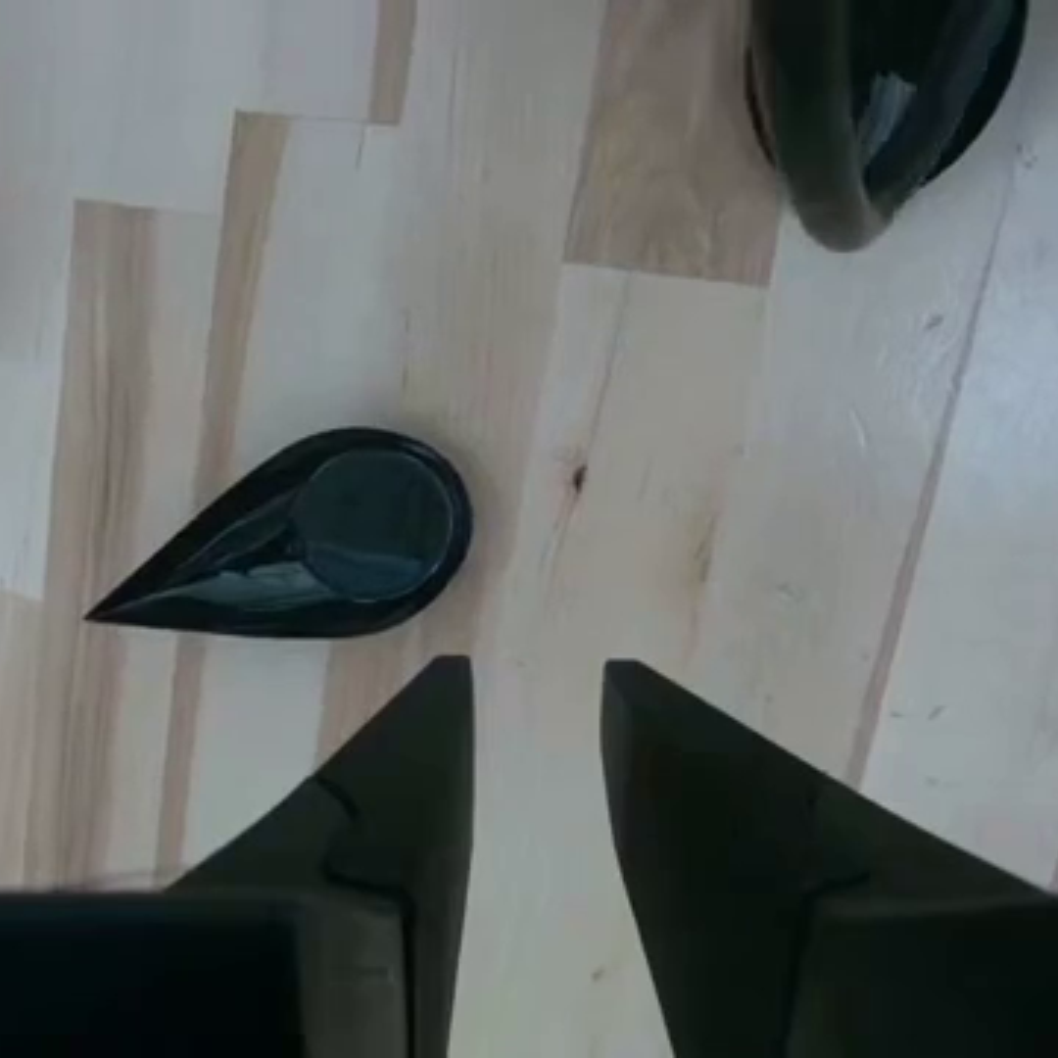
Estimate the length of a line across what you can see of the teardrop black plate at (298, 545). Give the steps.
Physical size ≈ 4.5 cm
Edges: (279, 454), (279, 636)
Apparent size = 636 - 454 = 182 px
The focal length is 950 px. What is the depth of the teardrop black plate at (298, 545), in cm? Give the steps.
Distance = focal length × physical size / apparent size = 950 × 4.5 / 182 = 23.5 cm
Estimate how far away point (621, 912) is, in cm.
23.8
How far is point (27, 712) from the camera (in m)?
0.279
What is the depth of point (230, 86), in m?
0.236
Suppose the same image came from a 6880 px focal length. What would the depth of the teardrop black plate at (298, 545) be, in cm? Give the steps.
Distance = focal length × physical size / apparent size = 6880 × 4.5 / 182 = 170.1 cm
